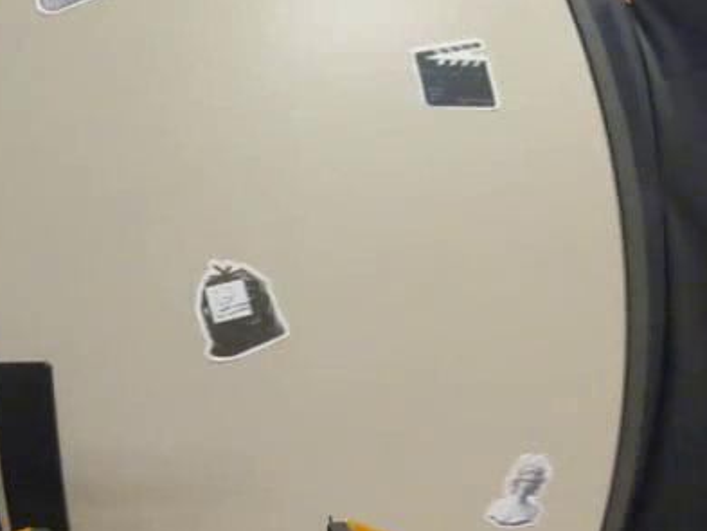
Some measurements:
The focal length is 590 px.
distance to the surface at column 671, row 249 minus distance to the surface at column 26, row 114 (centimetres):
59.0
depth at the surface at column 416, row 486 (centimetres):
24.8
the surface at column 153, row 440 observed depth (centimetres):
22.8
